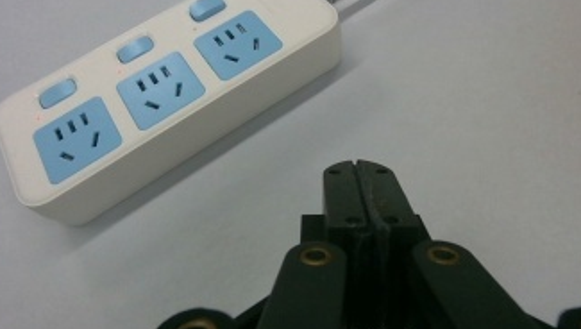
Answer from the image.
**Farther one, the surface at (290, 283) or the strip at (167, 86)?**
strip at (167, 86)

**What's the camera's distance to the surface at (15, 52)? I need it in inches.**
10.4

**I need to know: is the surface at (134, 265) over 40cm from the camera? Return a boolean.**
false

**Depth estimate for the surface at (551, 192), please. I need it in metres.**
0.160

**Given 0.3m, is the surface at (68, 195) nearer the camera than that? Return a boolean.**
true

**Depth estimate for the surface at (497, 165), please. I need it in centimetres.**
17.0

